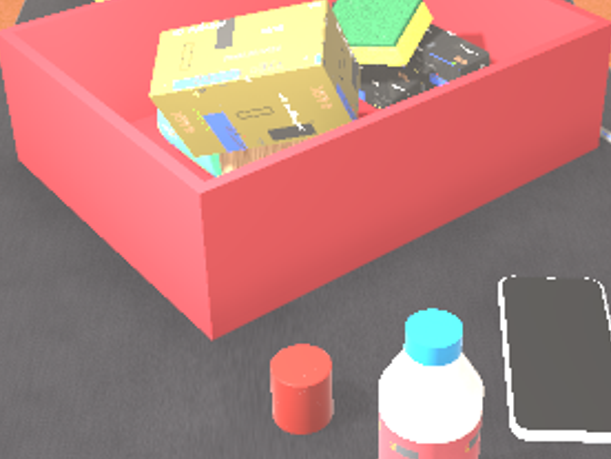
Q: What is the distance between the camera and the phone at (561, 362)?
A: Approx. 749 mm.
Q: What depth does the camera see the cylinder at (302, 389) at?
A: Approx. 694 mm.
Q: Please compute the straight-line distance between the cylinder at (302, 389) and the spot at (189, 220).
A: Approx. 137 mm.
